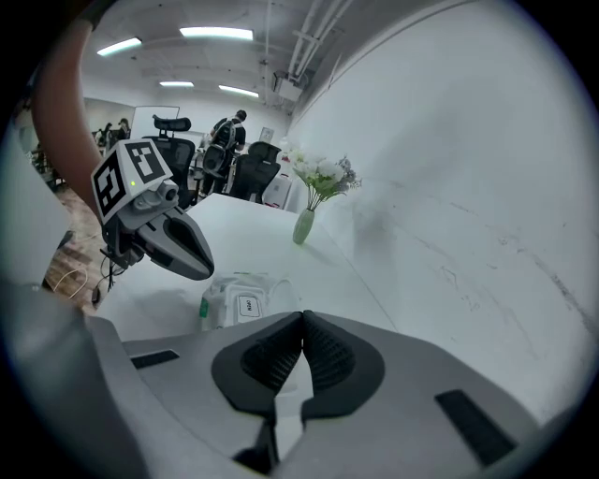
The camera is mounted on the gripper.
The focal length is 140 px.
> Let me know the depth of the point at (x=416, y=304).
around 27.2 cm
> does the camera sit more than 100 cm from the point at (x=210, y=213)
no
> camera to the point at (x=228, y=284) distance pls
around 21.1 cm
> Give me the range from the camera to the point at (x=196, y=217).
around 42.8 cm
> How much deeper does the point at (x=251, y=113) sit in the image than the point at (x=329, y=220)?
around 300.5 cm
